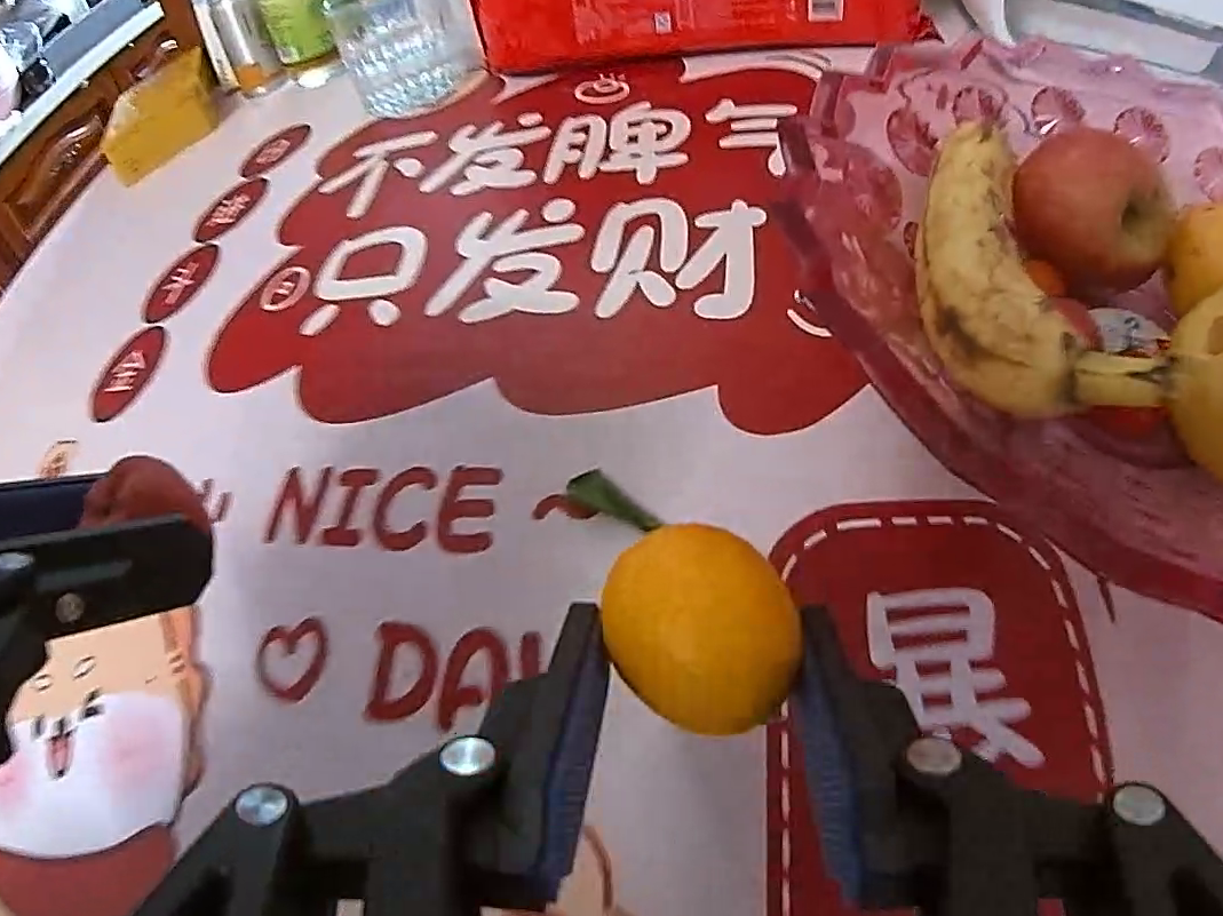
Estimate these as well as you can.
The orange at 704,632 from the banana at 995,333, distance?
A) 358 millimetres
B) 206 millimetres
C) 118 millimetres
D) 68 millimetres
C) 118 millimetres
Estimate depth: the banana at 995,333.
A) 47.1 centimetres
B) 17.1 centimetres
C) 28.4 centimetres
B) 17.1 centimetres
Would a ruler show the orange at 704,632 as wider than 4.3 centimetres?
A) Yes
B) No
B) No
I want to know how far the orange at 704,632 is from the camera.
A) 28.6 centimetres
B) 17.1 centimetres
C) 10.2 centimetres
C) 10.2 centimetres
